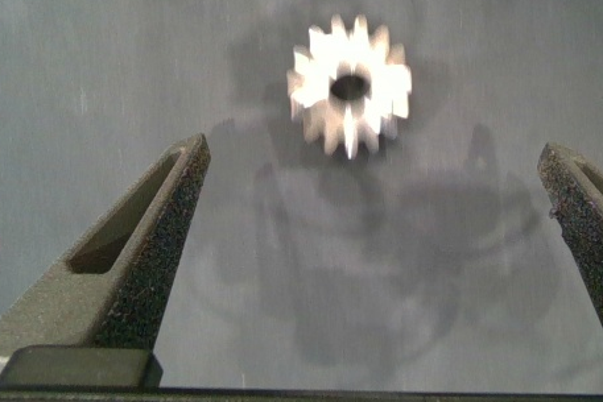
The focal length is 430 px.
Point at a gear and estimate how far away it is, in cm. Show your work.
Position in the image: (349, 79)
Edge pixels: (349, 32), (349, 158)
Size in pixels = 158 - 32 = 126 px
Actual size ≈ 4.2 cm
Depth = focal length · actual size / size in pixels = 430 · 4.2 / 126 = 14.3 cm
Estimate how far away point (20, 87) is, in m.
0.155
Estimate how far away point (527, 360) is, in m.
0.212
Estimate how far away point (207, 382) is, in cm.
19.8
